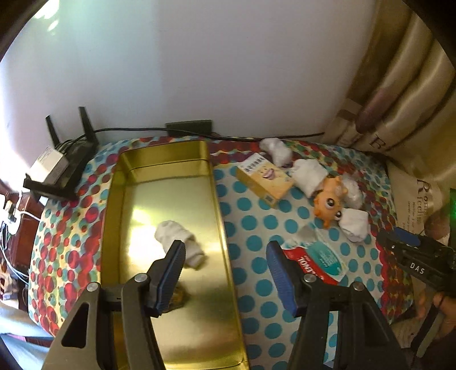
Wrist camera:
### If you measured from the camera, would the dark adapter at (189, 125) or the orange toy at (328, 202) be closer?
the orange toy

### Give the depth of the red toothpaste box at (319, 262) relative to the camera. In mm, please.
206 mm

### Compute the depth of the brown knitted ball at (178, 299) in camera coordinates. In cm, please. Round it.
18 cm

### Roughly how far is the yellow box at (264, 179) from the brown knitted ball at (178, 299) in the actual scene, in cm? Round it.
22 cm

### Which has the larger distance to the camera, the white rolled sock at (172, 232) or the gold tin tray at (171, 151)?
the gold tin tray

